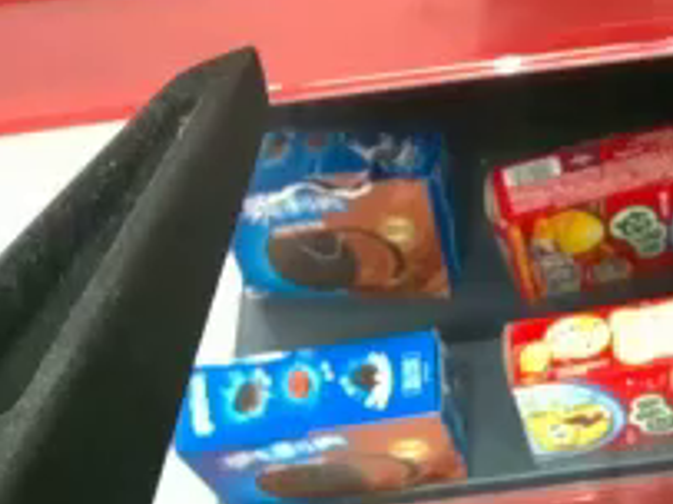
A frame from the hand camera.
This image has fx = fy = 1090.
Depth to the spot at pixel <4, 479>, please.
Maybe 86 millimetres.
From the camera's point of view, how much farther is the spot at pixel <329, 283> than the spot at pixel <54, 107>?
I'd say 362 millimetres.
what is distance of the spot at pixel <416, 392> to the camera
About 555 millimetres from the camera.
